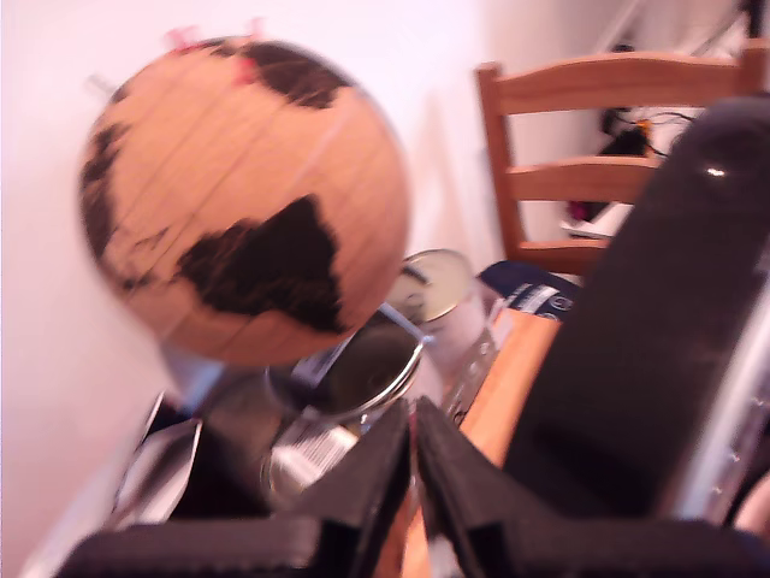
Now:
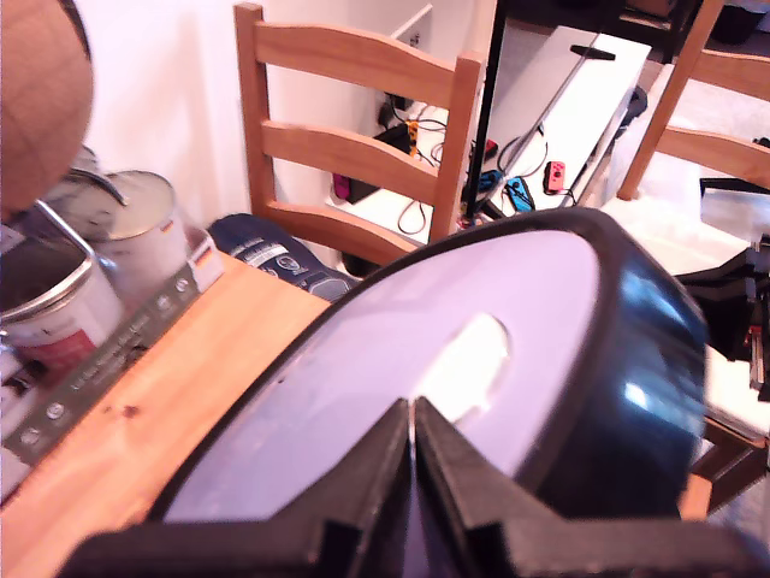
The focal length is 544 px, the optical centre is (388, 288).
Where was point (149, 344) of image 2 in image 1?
[467, 408]
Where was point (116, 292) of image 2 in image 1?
[435, 364]
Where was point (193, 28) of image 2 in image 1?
[435, 101]
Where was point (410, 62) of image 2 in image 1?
[678, 69]
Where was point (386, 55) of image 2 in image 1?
[645, 71]
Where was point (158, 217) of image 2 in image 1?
[462, 291]
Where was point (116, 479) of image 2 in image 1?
hidden
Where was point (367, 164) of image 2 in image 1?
[628, 184]
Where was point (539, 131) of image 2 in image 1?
out of view
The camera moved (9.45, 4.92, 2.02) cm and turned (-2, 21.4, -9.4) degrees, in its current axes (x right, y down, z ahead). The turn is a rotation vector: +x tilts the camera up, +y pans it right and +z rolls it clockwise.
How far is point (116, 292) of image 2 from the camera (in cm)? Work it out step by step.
In image 1: (435, 364)
Lens distortion: small
Without the rotation = (435, 364) rotated by (2, -21.4, 9.4) degrees = (216, 337)
Parallax in x = 216 - 116 = 100 px
Pixels from centre = 216 - 388 = -172 px
Depth = (focal length * move right - pixels from centre * move ahead) / parallax = (544 * 9.45 - (-172) * 2.02) / 100 = (5140.8 - (-347.44)) / 100 = 5488.24 / 100 = 54.9 cm
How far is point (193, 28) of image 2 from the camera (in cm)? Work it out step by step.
In image 1: (435, 101)
Lens distortion: small
Without the rotation = (435, 101) rotated by (2, -21.4, 9.4) degrees = (261, 67)
Parallax in x = 261 - 193 = 68 px
Pixels from centre = 261 - 388 = -127 px
Depth = (focal length * move right - pixels from centre * move ahead) / parallax = (544 * 9.45 - (-127) * 2.02) / 68 = (5140.8 - (-256.54)) / 68 = 5397.34 / 68 = 79.4 cm
